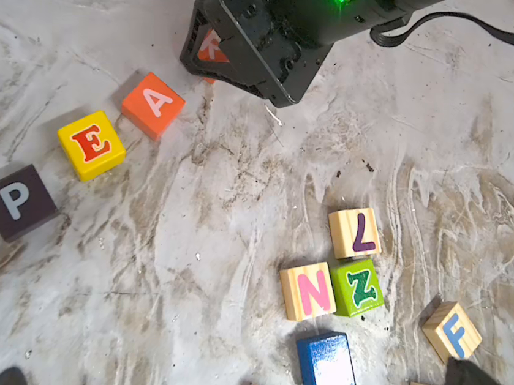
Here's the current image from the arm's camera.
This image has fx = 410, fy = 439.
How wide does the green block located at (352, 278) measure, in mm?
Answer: 33 mm.
